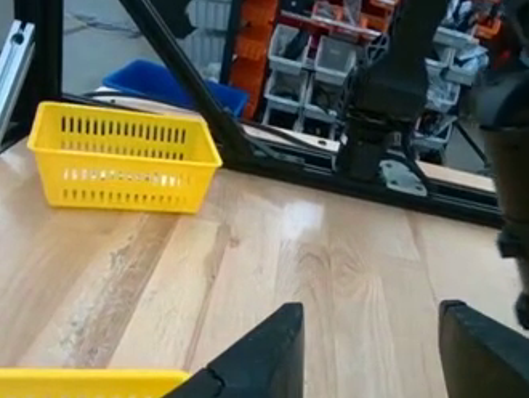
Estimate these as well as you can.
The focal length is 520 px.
If you want to line up with the yellow tray located at column 122, row 159, is it a left or a right move? left
